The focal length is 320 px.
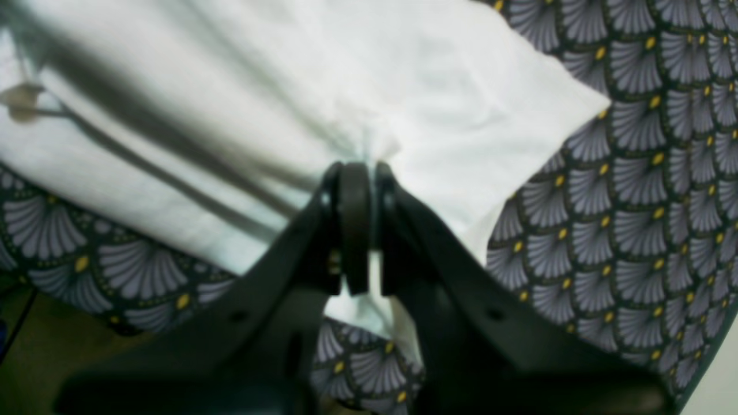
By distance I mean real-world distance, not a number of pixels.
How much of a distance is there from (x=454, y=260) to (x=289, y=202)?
72 mm

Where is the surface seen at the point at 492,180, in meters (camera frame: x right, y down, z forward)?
(0.051, -0.011, 0.131)

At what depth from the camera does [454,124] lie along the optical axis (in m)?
0.127

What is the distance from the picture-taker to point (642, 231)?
0.585 ft

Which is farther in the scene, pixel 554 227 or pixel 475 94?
pixel 554 227

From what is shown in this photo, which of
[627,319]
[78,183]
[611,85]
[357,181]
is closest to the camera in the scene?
[357,181]

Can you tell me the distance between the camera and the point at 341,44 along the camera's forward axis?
0.388ft

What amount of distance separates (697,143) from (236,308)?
0.246 metres

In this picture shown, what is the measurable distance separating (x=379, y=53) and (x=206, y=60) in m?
0.062

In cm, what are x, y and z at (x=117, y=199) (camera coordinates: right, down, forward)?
(-9.8, -0.3, 12.1)

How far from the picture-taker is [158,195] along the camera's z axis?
0.124m

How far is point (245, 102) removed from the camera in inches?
4.41

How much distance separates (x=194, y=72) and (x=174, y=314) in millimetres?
99

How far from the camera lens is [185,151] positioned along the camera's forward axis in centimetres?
12.0

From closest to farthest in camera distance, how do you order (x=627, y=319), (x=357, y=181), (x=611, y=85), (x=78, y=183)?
(x=357, y=181) → (x=78, y=183) → (x=611, y=85) → (x=627, y=319)

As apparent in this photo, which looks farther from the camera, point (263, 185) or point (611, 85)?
point (611, 85)

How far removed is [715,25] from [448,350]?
23.3cm

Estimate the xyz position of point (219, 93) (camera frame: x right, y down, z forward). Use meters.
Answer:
(-0.052, -0.040, 0.109)

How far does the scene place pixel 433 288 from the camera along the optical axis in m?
0.071

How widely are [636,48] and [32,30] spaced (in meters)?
0.255

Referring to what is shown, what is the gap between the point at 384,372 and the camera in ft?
0.532

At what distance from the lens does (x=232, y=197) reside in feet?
0.417

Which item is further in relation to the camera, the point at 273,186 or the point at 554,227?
the point at 554,227
